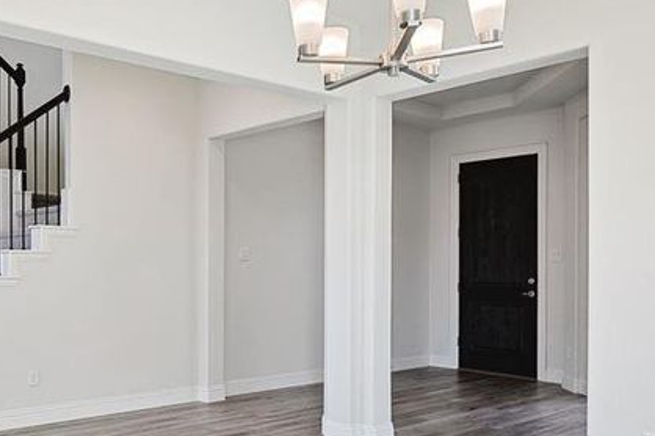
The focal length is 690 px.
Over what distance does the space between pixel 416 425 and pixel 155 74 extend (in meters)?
3.62

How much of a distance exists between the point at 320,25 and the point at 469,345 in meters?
6.35

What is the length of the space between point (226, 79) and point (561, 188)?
179 inches

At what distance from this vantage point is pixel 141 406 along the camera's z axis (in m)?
5.63

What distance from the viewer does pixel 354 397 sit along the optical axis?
4.89 meters

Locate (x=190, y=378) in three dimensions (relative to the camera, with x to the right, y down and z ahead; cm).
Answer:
(-125, 146, 604)

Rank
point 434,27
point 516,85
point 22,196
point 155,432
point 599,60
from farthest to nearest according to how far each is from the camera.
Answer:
point 516,85
point 22,196
point 155,432
point 599,60
point 434,27

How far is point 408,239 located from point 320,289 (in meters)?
1.71

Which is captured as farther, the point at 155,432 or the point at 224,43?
the point at 155,432

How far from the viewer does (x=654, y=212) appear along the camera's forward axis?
147 inches

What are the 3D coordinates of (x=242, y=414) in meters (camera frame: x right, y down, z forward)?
(-0.71, 1.63, 5.56)

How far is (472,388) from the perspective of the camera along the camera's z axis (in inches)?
282

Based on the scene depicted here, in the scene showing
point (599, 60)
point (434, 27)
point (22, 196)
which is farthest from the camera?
point (22, 196)

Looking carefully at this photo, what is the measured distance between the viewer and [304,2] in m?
2.69

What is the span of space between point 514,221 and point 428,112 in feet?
4.98

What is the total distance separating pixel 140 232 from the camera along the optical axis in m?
5.73

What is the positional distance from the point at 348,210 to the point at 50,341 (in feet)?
8.23

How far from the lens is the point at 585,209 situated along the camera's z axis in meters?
7.31

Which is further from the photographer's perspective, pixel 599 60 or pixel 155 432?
pixel 155 432

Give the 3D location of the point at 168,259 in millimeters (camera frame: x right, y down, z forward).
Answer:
(-1415, 367, 5929)

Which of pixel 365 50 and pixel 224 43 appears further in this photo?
pixel 365 50

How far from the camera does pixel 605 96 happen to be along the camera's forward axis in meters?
3.92

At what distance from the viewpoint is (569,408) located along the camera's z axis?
6313mm
